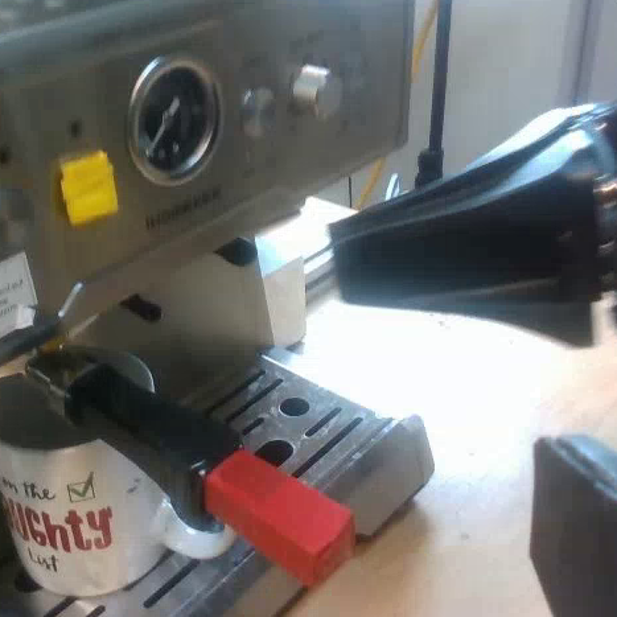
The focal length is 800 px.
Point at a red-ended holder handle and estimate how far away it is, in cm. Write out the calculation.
Pixel: (301, 530)
Endpoints: (217, 467), (344, 559)
Size in pixels = √((344 - 217)² + (559 - 467)²) = 157 px
True size ≈ 4.9 cm
Distance = focal length · true size / size in pixels = 800 · 4.9 / 157 = 25.0 cm
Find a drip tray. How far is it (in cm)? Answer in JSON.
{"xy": [369, 459], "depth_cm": 45.7}
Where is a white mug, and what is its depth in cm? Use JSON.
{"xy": [90, 521], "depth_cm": 36.1}
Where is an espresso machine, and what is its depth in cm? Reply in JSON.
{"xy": [37, 167], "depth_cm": 24.5}
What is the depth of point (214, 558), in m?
0.400
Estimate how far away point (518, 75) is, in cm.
124.9
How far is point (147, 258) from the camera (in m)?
0.294
